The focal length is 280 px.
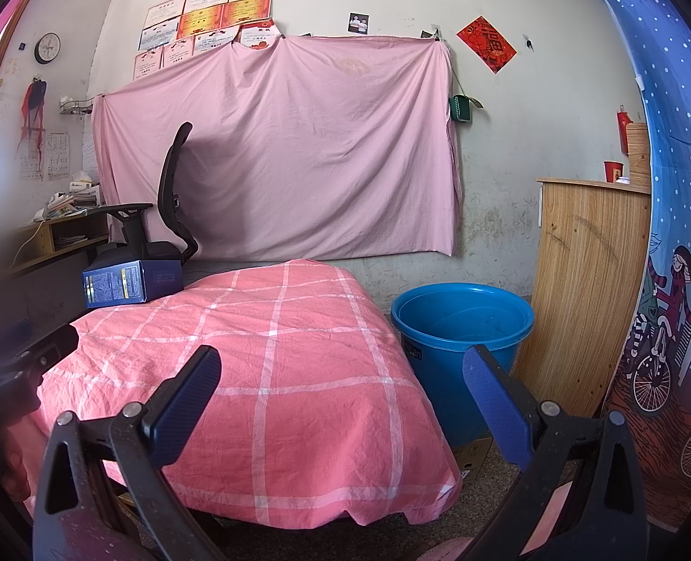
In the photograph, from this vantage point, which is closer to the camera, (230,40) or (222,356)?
(222,356)

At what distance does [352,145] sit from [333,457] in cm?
121.0

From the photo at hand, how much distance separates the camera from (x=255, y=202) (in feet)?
3.845

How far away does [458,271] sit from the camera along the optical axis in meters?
1.406

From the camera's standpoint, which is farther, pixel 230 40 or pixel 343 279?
pixel 230 40

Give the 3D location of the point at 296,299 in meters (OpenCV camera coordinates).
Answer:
(-0.068, 0.027, 0.388)

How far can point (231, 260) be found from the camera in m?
1.256

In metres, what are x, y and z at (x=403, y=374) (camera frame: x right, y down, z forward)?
(0.050, 0.082, 0.232)

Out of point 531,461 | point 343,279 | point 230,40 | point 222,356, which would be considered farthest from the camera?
point 230,40

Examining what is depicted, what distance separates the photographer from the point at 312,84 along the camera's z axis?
1036 mm

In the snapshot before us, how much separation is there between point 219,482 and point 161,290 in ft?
1.343

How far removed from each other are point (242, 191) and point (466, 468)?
127.4 centimetres

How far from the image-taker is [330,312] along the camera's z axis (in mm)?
344

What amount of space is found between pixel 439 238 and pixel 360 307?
1.034m

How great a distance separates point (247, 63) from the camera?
95.3cm

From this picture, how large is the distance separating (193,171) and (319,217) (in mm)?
633

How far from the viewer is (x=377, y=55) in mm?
1003

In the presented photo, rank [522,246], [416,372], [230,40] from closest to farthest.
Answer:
[416,372]
[230,40]
[522,246]

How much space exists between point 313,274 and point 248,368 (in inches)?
11.72

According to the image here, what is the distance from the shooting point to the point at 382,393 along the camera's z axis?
0.201 m

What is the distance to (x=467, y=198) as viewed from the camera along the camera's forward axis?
1.288 meters

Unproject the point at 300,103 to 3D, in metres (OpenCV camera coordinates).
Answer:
(-0.197, -0.785, 1.064)

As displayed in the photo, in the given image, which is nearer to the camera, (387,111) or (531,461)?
(531,461)
